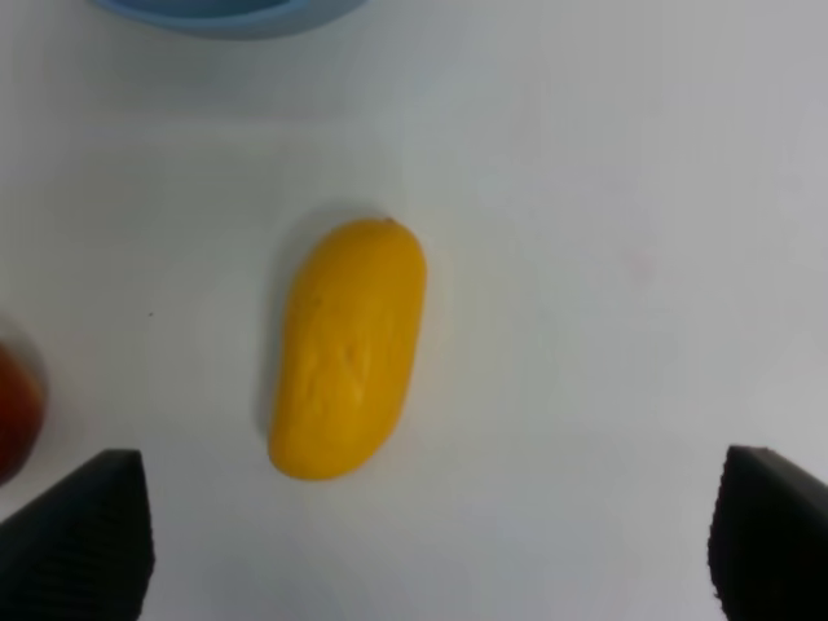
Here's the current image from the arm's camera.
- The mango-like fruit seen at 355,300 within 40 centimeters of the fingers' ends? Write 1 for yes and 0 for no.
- 1
